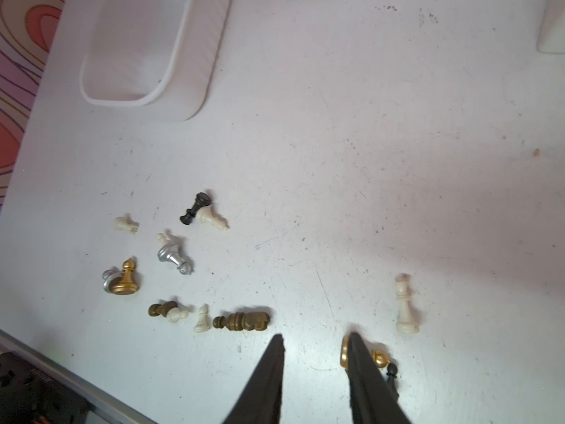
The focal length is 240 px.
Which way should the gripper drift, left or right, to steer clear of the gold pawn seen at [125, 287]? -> right
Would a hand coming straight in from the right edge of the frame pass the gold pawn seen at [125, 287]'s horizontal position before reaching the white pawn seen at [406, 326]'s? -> no
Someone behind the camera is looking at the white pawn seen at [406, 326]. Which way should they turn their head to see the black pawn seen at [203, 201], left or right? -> left
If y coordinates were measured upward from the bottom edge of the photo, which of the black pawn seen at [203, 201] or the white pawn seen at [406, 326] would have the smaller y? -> the white pawn
